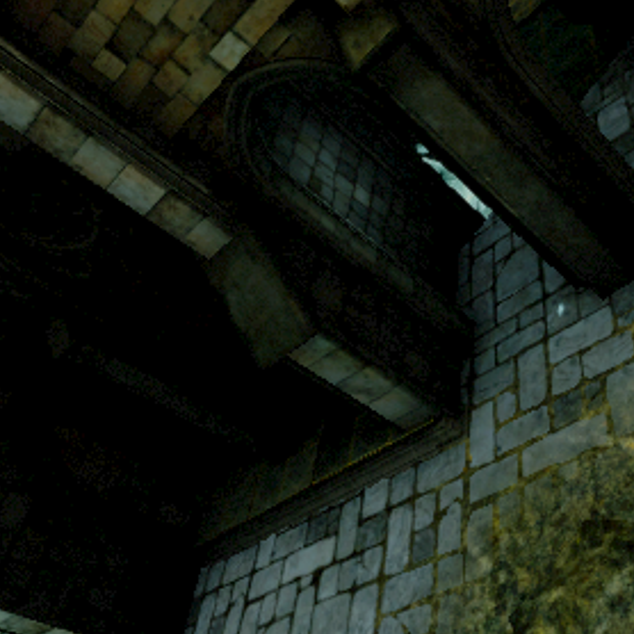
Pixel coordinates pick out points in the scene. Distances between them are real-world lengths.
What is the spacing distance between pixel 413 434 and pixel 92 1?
5856mm

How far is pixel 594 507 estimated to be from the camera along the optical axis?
667cm

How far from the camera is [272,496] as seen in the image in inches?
449

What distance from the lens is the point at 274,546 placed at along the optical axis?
1112 centimetres

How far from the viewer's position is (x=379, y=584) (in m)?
8.66

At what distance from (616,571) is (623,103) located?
22.9 ft

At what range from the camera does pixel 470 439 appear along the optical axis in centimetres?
876

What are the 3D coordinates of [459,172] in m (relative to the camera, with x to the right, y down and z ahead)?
(1.59, -1.55, 7.83)

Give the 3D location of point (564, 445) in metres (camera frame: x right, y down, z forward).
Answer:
(2.68, 1.40, 7.43)

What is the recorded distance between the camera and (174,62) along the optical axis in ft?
24.6

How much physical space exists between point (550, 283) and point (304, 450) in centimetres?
460

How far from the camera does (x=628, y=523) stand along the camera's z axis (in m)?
6.26

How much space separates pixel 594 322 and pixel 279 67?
4.37m

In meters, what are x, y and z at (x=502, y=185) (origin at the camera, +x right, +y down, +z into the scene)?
(1.95, -1.33, 7.38)

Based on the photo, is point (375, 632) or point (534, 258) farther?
point (534, 258)

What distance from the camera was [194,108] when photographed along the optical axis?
25.7 ft

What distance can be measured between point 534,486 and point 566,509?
1.82ft

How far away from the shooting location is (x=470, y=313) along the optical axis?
10.3m

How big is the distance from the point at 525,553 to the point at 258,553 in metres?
5.38
